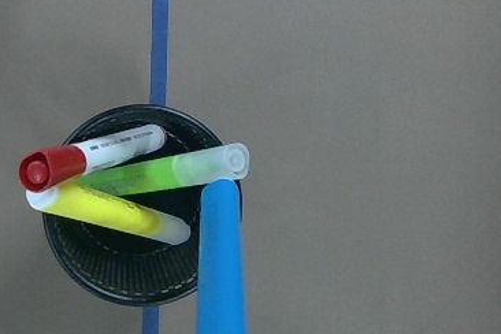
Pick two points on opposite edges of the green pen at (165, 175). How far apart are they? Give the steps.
Actual size ≈ 1.5 cm
Edge pixels: (161, 157), (168, 190)
Size in the image = √((168 − 161)² + (190 − 157)²) = 34 px
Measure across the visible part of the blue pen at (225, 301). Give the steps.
Actual size ≈ 1.3 cm
Edge pixels: (197, 301), (244, 301)
Size in the image = 244 − 197 = 47 px
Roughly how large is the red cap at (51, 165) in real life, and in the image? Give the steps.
Actual size ≈ 2.8 cm
Edge pixels: (19, 178), (82, 153)
Size in the image = √((82 − 19)² + (178 − 153)²) = 68 px
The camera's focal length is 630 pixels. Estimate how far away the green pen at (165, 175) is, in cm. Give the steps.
Distance from the camera = focal length × actual size ÷ size in the image = 630 × 1.5 ÷ 34 = 27.8 cm
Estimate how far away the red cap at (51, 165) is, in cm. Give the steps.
Distance from the camera = focal length × actual size ÷ size in the image = 630 × 2.8 ÷ 68 = 25.9 cm
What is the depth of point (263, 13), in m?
0.394
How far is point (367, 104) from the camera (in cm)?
39.5
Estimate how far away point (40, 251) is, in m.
0.373
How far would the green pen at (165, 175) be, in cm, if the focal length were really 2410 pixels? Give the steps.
Distance from the camera = focal length × actual size ÷ size in the image = 2410 × 1.5 ÷ 34 = 106.3 cm
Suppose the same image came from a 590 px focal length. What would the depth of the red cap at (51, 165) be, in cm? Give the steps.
Distance from the camera = focal length × actual size ÷ size in the image = 590 × 2.8 ÷ 68 = 24.3 cm
